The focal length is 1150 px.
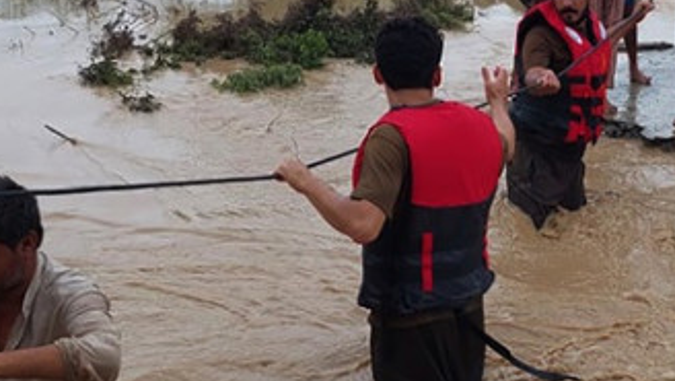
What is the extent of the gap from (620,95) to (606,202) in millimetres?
1844

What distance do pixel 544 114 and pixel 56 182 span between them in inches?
113

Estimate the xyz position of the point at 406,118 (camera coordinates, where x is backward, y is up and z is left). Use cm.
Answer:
(-351, 22, -21)

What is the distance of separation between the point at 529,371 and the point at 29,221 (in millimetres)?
1789

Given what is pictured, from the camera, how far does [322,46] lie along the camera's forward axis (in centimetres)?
965

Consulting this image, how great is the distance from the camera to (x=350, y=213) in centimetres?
332

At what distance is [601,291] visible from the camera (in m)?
4.80

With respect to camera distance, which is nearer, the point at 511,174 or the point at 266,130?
the point at 511,174

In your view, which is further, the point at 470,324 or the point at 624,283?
the point at 624,283

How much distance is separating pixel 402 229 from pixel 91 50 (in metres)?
6.76

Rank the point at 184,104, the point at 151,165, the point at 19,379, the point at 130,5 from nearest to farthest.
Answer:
the point at 19,379 < the point at 151,165 < the point at 184,104 < the point at 130,5

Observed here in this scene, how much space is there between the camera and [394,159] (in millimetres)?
3456

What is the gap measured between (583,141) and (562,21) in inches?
23.3

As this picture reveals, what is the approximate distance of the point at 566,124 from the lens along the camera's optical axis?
525 centimetres

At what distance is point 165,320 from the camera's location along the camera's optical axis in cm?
480

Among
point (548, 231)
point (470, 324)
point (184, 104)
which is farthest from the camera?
point (184, 104)

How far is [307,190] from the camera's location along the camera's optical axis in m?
3.23

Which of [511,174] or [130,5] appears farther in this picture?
[130,5]

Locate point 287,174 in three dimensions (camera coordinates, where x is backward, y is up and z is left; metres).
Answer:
(-3.22, 0.05, 0.14)

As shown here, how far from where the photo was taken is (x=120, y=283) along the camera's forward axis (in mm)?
5194

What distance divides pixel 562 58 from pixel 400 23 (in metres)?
1.79

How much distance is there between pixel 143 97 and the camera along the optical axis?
325 inches

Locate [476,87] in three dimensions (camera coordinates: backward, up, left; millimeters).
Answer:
(-8552, 772, -1042)
